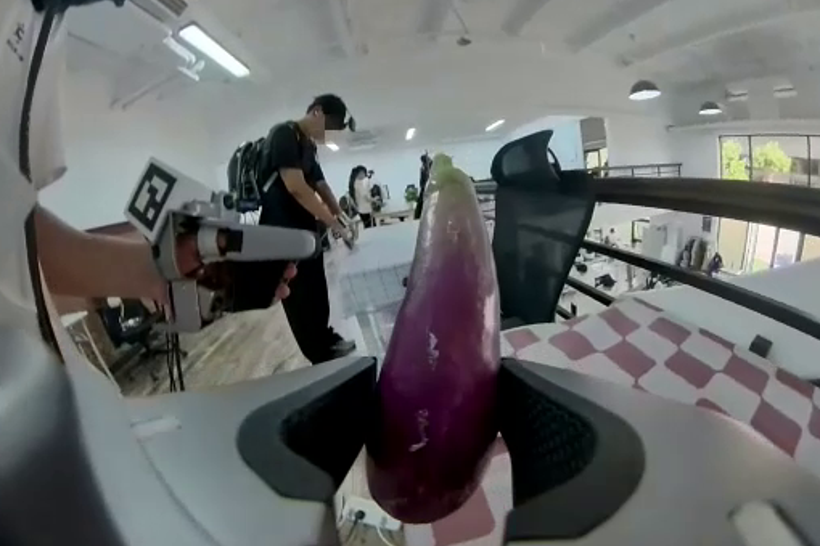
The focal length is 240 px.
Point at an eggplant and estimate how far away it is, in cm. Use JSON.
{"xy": [433, 432], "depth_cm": 7.7}
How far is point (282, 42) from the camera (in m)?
2.430
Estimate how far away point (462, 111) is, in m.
4.069
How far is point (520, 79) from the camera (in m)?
3.797
